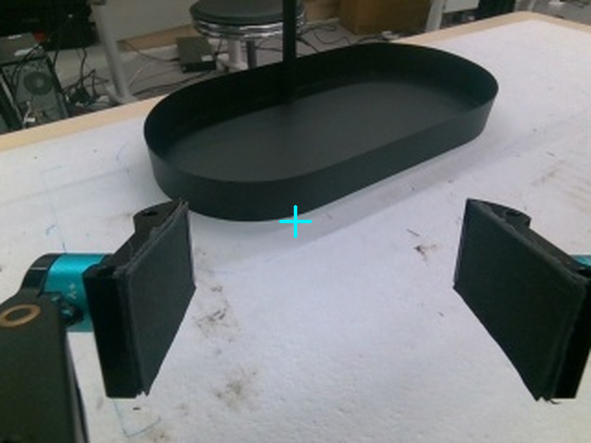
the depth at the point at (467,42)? 19.8 in
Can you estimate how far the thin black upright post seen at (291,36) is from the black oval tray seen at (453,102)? 6.3 in
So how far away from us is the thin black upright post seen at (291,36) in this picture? 13.2 in
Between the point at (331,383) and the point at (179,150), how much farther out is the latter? 5.3 in
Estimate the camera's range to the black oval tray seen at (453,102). 14.6 in
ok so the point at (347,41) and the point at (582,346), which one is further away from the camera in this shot the point at (347,41)
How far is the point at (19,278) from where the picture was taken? 8.3 in
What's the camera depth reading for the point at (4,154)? 11.9 in
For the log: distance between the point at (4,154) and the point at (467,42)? 20.2 in
